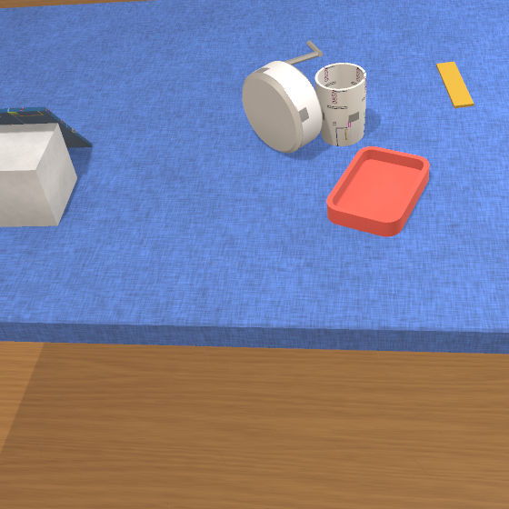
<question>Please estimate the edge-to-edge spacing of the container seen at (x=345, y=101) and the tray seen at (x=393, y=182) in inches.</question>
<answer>About 1.1 in.</answer>
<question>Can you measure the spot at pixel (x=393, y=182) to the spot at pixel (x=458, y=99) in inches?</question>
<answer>About 5.9 in.</answer>
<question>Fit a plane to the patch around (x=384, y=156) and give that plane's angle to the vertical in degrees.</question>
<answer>About 3°.</answer>
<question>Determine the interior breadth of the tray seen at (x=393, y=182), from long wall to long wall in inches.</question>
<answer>About 2.3 in.</answer>
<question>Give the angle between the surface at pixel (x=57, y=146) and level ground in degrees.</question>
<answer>About 90°.</answer>
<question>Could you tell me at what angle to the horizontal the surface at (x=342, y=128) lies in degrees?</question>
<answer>About 87°.</answer>
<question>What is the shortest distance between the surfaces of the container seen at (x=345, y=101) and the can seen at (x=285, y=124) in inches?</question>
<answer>About 0.3 in.</answer>
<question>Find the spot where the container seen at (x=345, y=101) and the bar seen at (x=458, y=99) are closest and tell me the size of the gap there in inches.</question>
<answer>About 3.8 in.</answer>
